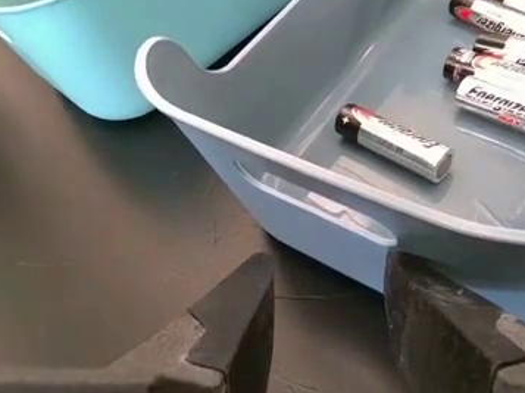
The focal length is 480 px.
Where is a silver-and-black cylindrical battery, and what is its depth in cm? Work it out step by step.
Pixel: (424, 155)
Edge pixels: (339, 115), (449, 168)
Span in the image = √((449 - 339)² + (168 - 115)²) = 122 px
Actual span ≈ 4.8 cm
Distance from the camera = focal length × actual span / span in the image = 480 × 4.8 / 122 = 18.9 cm
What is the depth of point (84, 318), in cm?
18.4
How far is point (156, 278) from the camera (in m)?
0.187
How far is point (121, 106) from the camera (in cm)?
23.6
